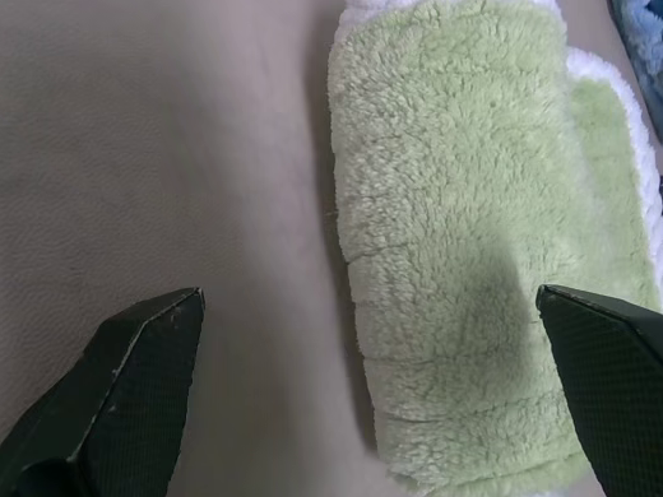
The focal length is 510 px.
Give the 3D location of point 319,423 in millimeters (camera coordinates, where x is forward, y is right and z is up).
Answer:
(110, -3, -39)

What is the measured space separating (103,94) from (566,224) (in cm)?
10.5

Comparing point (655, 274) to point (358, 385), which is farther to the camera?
point (655, 274)

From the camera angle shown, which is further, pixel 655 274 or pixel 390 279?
pixel 655 274

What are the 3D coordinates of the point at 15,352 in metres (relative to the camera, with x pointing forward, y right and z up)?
(0.076, -0.049, -0.016)

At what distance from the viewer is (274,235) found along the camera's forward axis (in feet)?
0.373

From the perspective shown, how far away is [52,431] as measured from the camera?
5.8cm

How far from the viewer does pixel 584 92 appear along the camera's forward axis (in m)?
0.168

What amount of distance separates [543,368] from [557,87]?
0.223 feet

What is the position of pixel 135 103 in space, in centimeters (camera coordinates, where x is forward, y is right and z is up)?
(9.8, -3.9, 2.9)

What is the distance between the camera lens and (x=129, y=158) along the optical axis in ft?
0.311

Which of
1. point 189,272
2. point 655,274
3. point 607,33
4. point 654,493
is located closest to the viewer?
point 654,493

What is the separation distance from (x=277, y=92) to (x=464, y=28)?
0.150ft

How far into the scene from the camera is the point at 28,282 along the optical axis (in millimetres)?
80

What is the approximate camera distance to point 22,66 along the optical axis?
8.5cm

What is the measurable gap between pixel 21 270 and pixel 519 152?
0.332ft

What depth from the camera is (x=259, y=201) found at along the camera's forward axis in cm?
11.3

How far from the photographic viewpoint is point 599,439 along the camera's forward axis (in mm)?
80

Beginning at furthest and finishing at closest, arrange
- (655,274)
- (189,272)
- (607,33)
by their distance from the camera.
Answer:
(607,33)
(655,274)
(189,272)

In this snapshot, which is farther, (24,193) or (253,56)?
(253,56)

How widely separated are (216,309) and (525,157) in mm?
76

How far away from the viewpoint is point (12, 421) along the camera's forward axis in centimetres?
7.4

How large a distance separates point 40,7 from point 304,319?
0.263ft
